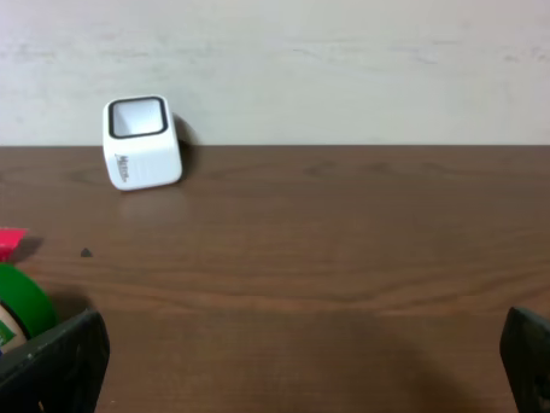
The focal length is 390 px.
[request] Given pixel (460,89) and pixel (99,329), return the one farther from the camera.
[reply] pixel (460,89)
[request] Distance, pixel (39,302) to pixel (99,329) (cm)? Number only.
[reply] 23.0
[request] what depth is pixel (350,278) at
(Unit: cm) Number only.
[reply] 35.0
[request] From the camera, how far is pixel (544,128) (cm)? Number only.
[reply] 55.2
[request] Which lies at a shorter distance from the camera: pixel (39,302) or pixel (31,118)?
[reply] pixel (39,302)
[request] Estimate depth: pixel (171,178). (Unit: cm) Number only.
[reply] 50.7
